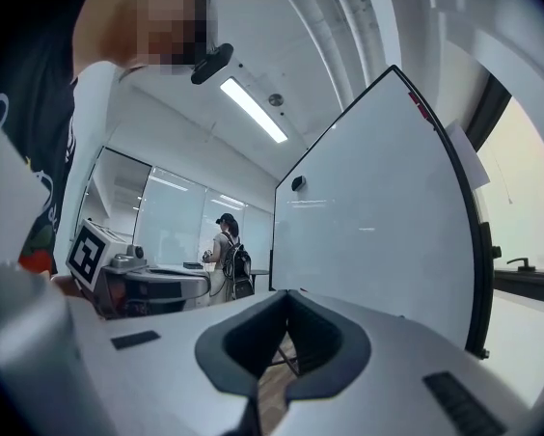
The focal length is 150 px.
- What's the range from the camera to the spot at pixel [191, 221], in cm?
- Approximately 256.3 centimetres.
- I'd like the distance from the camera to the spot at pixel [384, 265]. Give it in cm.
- I'd estimate 32.0 centimetres.
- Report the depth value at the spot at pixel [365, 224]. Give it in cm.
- About 40.5 centimetres from the camera.
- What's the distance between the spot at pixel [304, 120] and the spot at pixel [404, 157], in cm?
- approx 256.3 centimetres
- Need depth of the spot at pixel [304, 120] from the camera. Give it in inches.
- Estimated at 89.5 inches.
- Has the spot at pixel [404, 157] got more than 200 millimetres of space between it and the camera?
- Yes.
